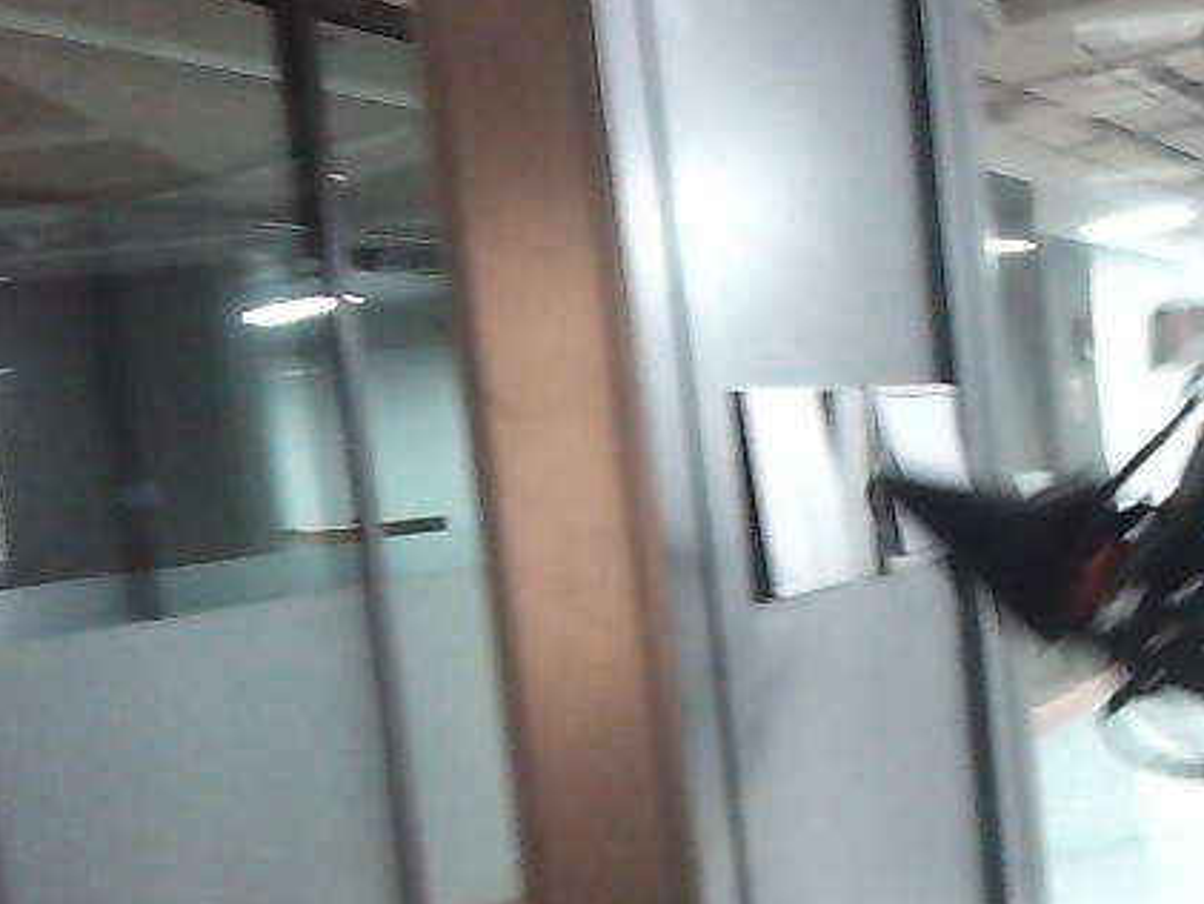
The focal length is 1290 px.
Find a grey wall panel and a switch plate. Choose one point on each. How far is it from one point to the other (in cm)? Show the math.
Grey wall panel: at (816, 802), depth ≈ 60.0 cm
Switch plate: at (845, 482), depth ≈ 63.6 cm
Offset across the image ≈ 15.1 cm
Depth offset = 63.6 - 60.0 = 3.6 cm
Distance = √(offset across the image² + depth offset²) = √(15.1² + 3.6²) = 15.5 cm
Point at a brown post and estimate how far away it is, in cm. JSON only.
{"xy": [530, 430], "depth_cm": 53.6}
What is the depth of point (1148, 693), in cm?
43.6
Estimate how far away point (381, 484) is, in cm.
344.2
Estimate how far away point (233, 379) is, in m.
3.18
